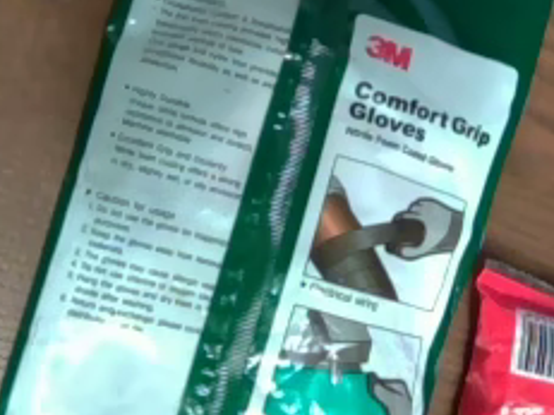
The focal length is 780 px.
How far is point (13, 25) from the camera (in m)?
0.243
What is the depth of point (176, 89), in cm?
23.9
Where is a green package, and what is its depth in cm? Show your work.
Pixel: (324, 27)
Edges: (63, 186), (457, 302)
Size in the image = √((457 − 63)² + (302 − 186)²) = 411 px
Actual size ≈ 13.1 cm
Distance = focal length × actual size / size in the image = 780 × 13.1 / 411 = 24.9 cm
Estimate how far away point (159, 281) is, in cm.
23.5
